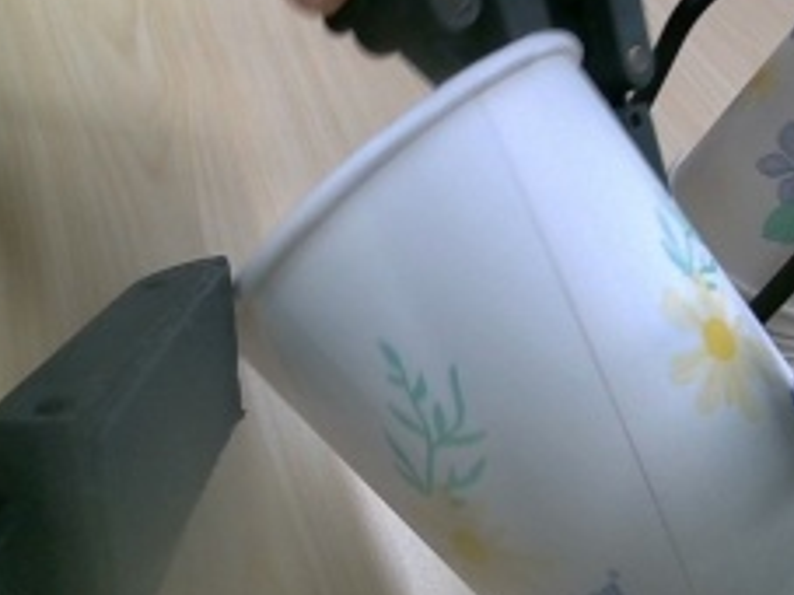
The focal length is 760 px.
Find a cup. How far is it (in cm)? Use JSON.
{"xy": [561, 407], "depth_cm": 9.4}
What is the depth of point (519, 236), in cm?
9.2
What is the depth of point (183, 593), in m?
0.18
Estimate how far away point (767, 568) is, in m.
0.10
